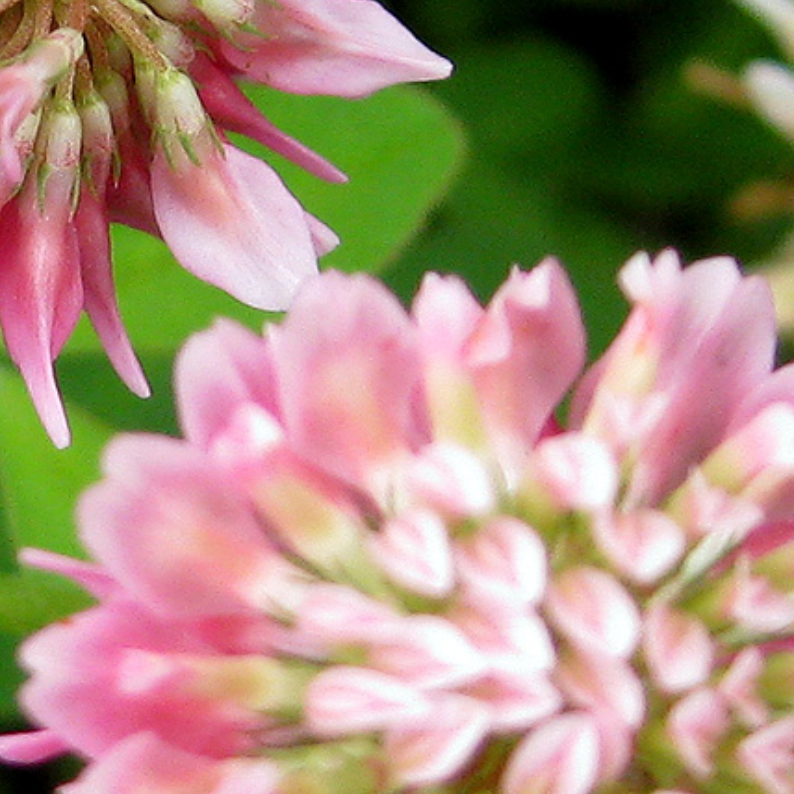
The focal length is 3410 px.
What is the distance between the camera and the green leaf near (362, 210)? Maybe 8.8 centimetres.
